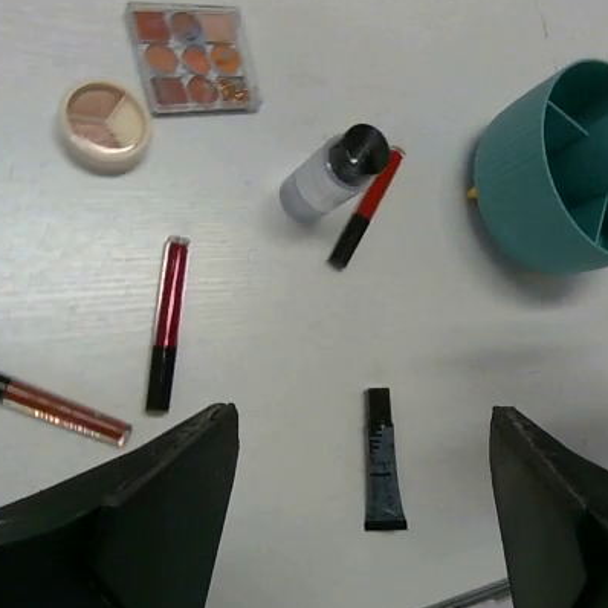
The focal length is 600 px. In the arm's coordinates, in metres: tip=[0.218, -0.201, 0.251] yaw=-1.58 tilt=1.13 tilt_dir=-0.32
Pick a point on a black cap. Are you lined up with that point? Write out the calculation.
Black cap: at (361, 153)
Where the gripper would land if it went straight down: (156, 431)
Error right in the image ≈ 0.080 m
Error up in the image ≈ 0.151 m
Image right, in the arm's axes = (cos(yaw), sin(yaw)) = (cos(-1.58), sin(-1.58)) = (-0.009, -1.000)
Image up, in the arm's axes = (-sin(yaw), cos(yaw)) = (1.000, -0.009)
Move = error right × image right + error up × image up = 0.080 × (-0.009, -1.000) + 0.151 × (1.000, -0.009) = (0.150, -0.081) m
New position = tip + move = (0.218, -0.201) + (0.150, -0.081) = (0.368, -0.282) m
Length of the move = √(0.150² + (-0.081)²) = 0.170 m
Lined up (within 0.02 m)? 0.170 ≥ 0.02, so no
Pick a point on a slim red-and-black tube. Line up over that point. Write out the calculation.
Slim red-and-black tube: at (177, 246)
Where the gripper would land if it went straight down: (156, 431)
Error right in the image ≈ 0.005 m
Error up in the image ≈ 0.110 m
Image right, in the arm's axes = (cos(yaw), sin(yaw)) = (cos(-1.58), sin(-1.58)) = (-0.009, -1.000)
Image up, in the arm's axes = (-sin(yaw), cos(yaw)) = (1.000, -0.009)
Move = error right × image right + error up × image up = 0.005 × (-0.009, -1.000) + 0.110 × (1.000, -0.009) = (0.110, -0.006) m
New position = tip + move = (0.218, -0.201) + (0.110, -0.006) = (0.328, -0.207) m
Length of the move = √(0.110² + (-0.006)²) = 0.110 m
Lined up before moving (within 0.02 m)? 0.110 ≥ 0.02, so no
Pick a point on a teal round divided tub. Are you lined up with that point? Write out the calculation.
Teal round divided tub: at (541, 229)
Where the gripper would land if it went straight down: (156, 431)
Error right in the image ≈ 0.235 m
Error up in the image ≈ 0.142 m
Image right, in the arm's axes = (cos(yaw), sin(yaw)) = (cos(-1.58), sin(-1.58)) = (-0.009, -1.000)
Image up, in the arm's axes = (-sin(yaw), cos(yaw)) = (1.000, -0.009)
Move = error right × image right + error up × image up = 0.235 × (-0.009, -1.000) + 0.142 × (1.000, -0.009) = (0.140, -0.236) m
New position = tip + move = (0.218, -0.201) + (0.140, -0.236) = (0.358, -0.437) m
Length of the move = √(0.140² + (-0.236)²) = 0.274 m
Lined up (within 0.02 m)? 0.274 ≥ 0.02, so no
